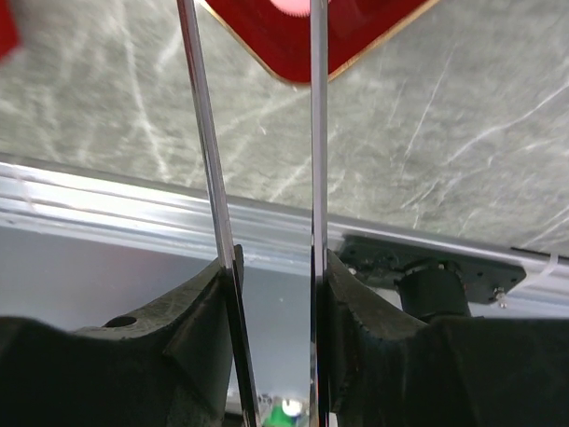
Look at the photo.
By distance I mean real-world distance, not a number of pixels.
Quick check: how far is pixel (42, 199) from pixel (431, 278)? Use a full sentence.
The vector from pixel (42, 199) to pixel (431, 278) has a length of 38.1 centimetres.
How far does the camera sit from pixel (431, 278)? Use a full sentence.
Pixel (431, 278) appears at a camera distance of 35.8 centimetres.
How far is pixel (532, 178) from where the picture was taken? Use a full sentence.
The distance between the lens and pixel (532, 178) is 29.7 centimetres.
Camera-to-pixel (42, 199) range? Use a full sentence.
The distance from the camera to pixel (42, 199) is 34.7 centimetres.
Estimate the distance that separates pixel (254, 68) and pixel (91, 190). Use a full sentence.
The segment joining pixel (254, 68) and pixel (91, 190) has a length of 19.5 centimetres.
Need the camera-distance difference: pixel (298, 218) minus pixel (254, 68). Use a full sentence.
The depth of pixel (298, 218) exceeds that of pixel (254, 68) by 10.3 centimetres.
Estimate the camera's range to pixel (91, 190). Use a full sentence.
In camera coordinates, pixel (91, 190) has a depth of 33.5 centimetres.
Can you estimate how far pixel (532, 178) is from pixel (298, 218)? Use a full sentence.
Taking depth into account, pixel (298, 218) and pixel (532, 178) are 20.2 centimetres apart.
